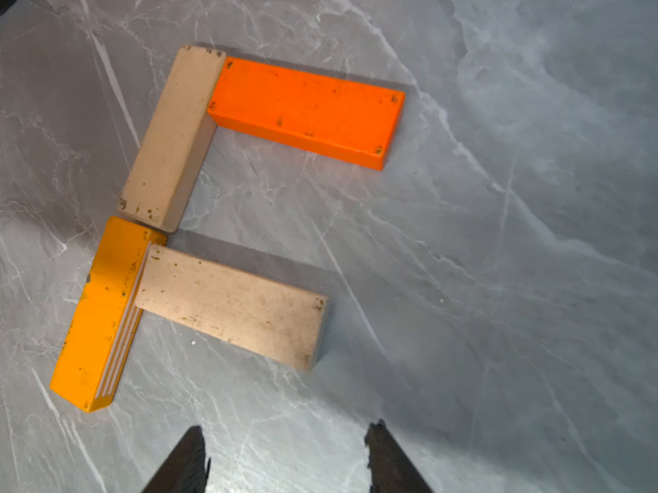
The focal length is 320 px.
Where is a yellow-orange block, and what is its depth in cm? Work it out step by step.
Location: (106, 312)
Edges: (77, 306), (138, 327)
Size in the image = √((138 - 77)² + (327 - 306)²) = 65 px
Physical size ≈ 3.2 cm
Depth = focal length · physical size / size in the image = 320 · 3.2 / 65 = 15.8 cm
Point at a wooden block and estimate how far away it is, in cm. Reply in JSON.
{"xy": [230, 305], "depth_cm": 14.1}
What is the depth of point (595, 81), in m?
0.130
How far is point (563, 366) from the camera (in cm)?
12.0
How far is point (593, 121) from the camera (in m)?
0.128
